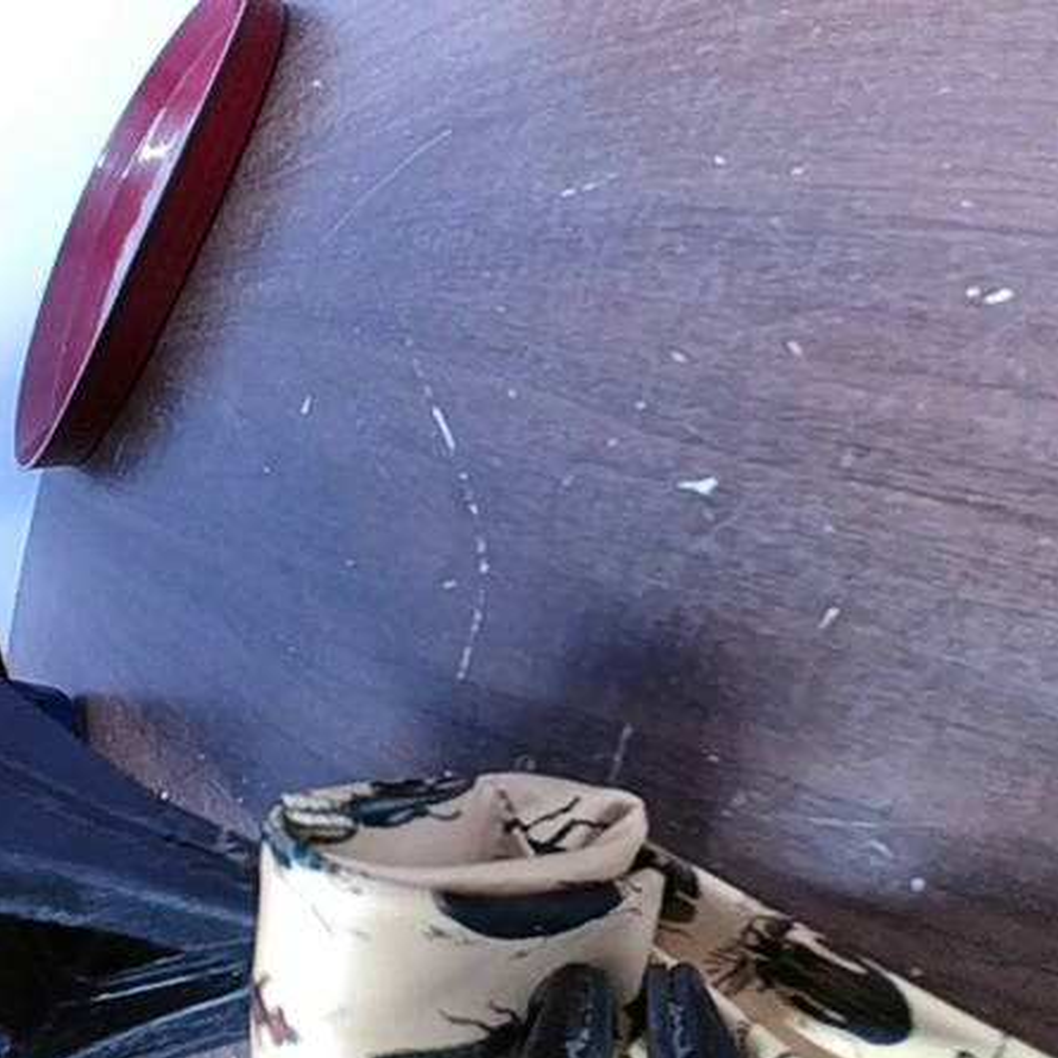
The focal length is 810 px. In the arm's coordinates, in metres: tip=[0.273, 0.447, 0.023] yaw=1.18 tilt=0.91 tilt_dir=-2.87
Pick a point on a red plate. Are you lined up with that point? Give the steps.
Red plate: pixel (105, 315)
Where the gripper would land if it went straight down: (627, 1000)
Error right in the image ≈ -0.234 m
Error up in the image ≈ 0.199 m
Image right, in the arm's axes = (cos(yaw), sin(yaw)) = (cos(1.18), sin(1.18)) = (0.381, 0.925)
Image up, in the arm's axes = (-sin(yaw), cos(yaw)) = (-0.925, 0.381)
Move = error right × image right + error up × image up = -0.234 × (0.381, 0.925) + 0.199 × (-0.925, 0.381) = (-0.273, -0.141) m
Goal = tip + move = (0.273, 0.447) + (-0.273, -0.141) = (0.000, 0.306) m
Length of the move = √((-0.273)² + (-0.141)²) = 0.307 m
Lined up (within 0.02 m)? 0.307 ≥ 0.02, so no
